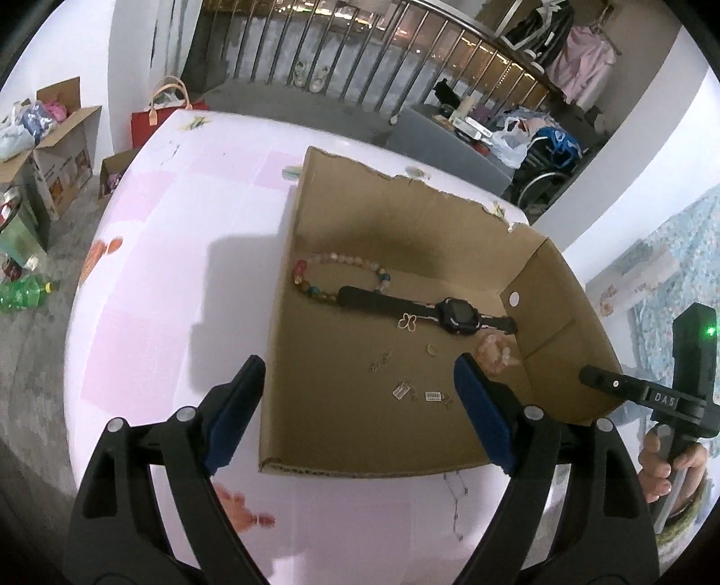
**Question:** Estimate the distance that separates the point at x=370, y=277 and the point at x=266, y=221.
(A) 0.512 m (B) 0.255 m (C) 0.128 m (D) 1.025 m
**Answer:** C

**Question:** Estimate the distance that separates the point at x=368, y=113 and the point at x=425, y=438.
(A) 0.493 m (B) 1.321 m (C) 2.162 m (D) 0.807 m
**Answer:** C

**Question:** Estimate the distance that separates the point at x=223, y=218 and the point at x=277, y=246.
(A) 0.133 m (B) 0.038 m (C) 0.020 m (D) 0.071 m
**Answer:** D

**Question:** Can you tell how far the point at x=370, y=277 is from the camera?
(A) 0.195 m (B) 0.411 m (C) 0.597 m (D) 0.283 m
**Answer:** D

**Question:** Tell me the distance from the viewpoint to the point at x=266, y=221.
(A) 0.136 m (B) 0.066 m (C) 0.282 m
**Answer:** C

**Question:** What's the range from the camera to the point at x=277, y=246?
(A) 0.270 m (B) 0.140 m
**Answer:** A

